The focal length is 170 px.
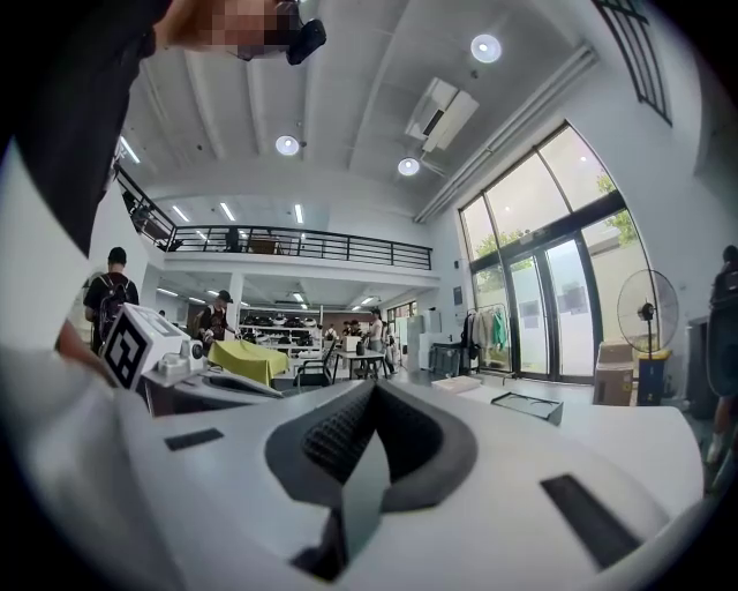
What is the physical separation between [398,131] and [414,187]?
2.03 meters

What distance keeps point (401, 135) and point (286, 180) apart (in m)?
3.69

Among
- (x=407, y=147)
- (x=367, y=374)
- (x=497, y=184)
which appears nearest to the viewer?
(x=367, y=374)

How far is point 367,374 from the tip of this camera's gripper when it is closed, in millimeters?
2737

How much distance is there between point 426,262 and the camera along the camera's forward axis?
5.38m

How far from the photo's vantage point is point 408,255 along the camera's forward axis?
5.23 meters

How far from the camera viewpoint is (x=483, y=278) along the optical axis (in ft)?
12.85

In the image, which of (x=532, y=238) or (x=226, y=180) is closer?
(x=532, y=238)

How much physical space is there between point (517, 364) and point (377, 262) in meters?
4.22

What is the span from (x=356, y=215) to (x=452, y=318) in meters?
4.08

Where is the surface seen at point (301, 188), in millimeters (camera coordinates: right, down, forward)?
(-2260, -3259, 4726)

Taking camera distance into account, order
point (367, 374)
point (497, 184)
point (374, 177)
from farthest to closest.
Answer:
1. point (374, 177)
2. point (497, 184)
3. point (367, 374)

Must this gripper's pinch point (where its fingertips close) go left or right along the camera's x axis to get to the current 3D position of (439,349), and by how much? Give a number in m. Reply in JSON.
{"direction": "right", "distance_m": 1.649}

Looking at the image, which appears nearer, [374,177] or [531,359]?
[531,359]

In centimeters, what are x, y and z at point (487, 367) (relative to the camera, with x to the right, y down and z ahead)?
(272.5, 179.0, 360.8)

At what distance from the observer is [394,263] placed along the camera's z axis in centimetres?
506.4

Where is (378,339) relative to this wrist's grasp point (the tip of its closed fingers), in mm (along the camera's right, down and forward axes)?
(101, 909, 3439)

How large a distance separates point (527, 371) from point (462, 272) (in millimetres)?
2696

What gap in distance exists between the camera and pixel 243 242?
420.1cm

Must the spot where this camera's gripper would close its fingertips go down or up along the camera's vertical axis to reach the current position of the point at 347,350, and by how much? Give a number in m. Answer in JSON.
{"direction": "down", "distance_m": 0.953}

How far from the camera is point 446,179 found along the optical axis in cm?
431.3

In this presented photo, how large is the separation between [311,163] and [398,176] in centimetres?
287.3

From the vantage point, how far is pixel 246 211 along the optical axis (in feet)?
19.91

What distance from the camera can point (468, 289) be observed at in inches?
161.30

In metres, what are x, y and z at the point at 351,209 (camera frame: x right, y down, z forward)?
(-0.712, -2.585, 5.041)

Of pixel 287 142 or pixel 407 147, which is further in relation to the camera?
pixel 407 147

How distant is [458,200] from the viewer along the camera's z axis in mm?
4291
